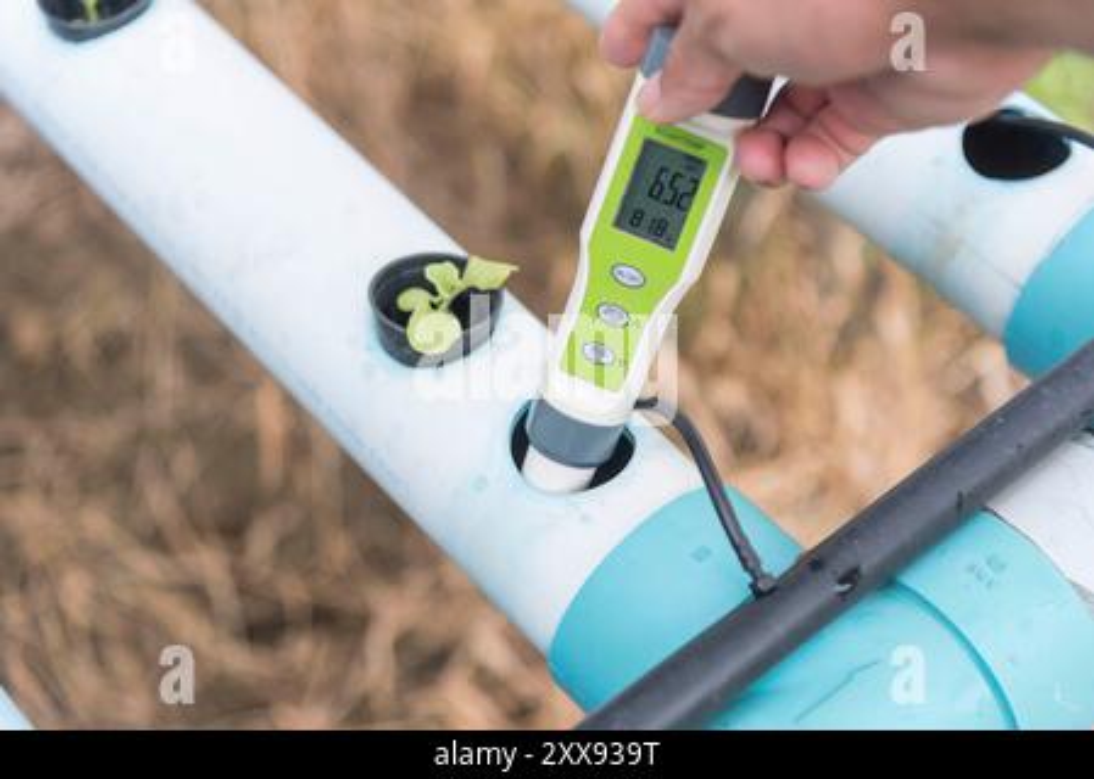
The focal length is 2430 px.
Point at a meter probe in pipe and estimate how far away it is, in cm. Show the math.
Location: (632, 271)
Opposite edges: (549, 490), (739, 81)
Size in pixels = sqrt((739 - 549)^2 + (490 - 81)^2) = 451 px
Real size ≈ 15.7 cm
Depth = focal length * real size / size in pixels = 2430 * 15.7 / 451 = 84.6 cm
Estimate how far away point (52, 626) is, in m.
1.243
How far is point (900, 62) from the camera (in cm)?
76.0
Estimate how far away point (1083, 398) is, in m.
0.880
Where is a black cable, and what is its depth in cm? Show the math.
Location: (717, 497)
Opposite edges: (654, 398), (771, 592)
Size in pixels = sqrt((771 - 654)^2 + (592 - 398)^2) = 227 px
Real size ≈ 7.9 cm
Depth = focal length * real size / size in pixels = 2430 * 7.9 / 227 = 84.6 cm
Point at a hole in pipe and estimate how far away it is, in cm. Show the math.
Location: (600, 473)
Opposite edges: (512, 439), (629, 463)
Size in pixels = sqrt((629 - 512)^2 + (463 - 439)^2) = 119 px
Real size ≈ 4.5 cm
Depth = focal length * real size / size in pixels = 2430 * 4.5 / 119 = 91.9 cm
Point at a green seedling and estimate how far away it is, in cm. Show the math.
Location: (439, 303)
Opposite edges: (408, 339), (490, 261)
Size in pixels = sqrt((490 - 408)^2 + (339 - 261)^2) = 113 px
Real size ≈ 4.4 cm
Depth = focal length * real size / size in pixels = 2430 * 4.4 / 113 = 94.6 cm
